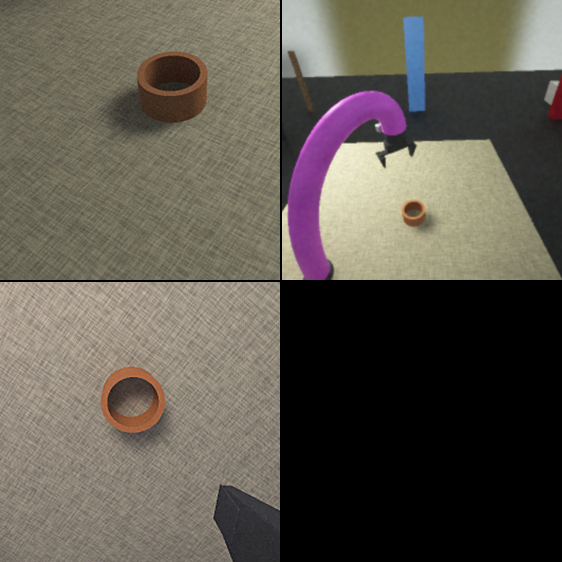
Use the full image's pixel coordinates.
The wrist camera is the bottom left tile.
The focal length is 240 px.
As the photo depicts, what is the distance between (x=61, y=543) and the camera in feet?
1.59

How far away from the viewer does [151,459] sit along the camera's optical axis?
44.2cm

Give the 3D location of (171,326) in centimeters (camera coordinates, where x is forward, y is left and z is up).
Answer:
(36.7, -4.8, 14.9)

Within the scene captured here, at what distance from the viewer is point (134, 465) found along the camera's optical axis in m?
0.44

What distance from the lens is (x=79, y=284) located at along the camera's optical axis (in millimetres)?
332

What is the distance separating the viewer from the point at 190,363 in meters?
0.39

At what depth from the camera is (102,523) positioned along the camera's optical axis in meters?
0.48

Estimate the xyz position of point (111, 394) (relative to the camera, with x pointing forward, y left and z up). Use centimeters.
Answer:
(39.4, 4.9, 4.7)

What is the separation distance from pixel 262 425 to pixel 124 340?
275 mm

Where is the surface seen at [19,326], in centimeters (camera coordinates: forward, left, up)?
(34.1, 18.7, 14.8)

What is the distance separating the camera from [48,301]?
1.096 ft

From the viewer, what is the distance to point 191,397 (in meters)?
0.41

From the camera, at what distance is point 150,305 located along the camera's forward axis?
35.3 cm
